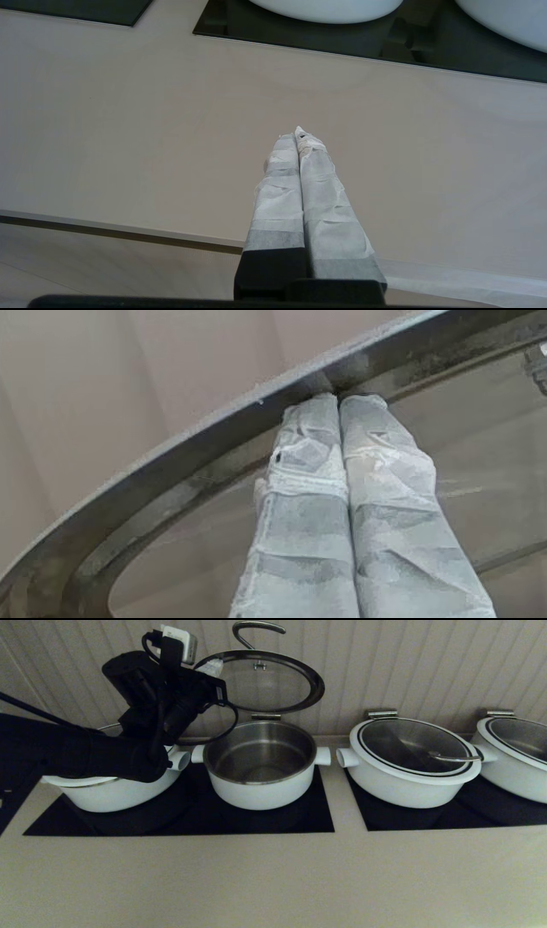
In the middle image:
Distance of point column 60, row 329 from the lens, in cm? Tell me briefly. Relative to the camera, point column 60, row 329 sits at a depth of 35.2 centimeters.
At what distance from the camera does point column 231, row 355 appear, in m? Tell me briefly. From the lens, point column 231, row 355 is about 0.378 meters away.
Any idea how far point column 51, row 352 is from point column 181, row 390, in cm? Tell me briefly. Measured point to point, point column 51, row 352 and point column 181, row 390 are 7.1 centimeters apart.
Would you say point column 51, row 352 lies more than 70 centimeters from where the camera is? no
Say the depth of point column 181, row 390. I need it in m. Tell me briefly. The distance between the lens and point column 181, row 390 is 0.379 meters.
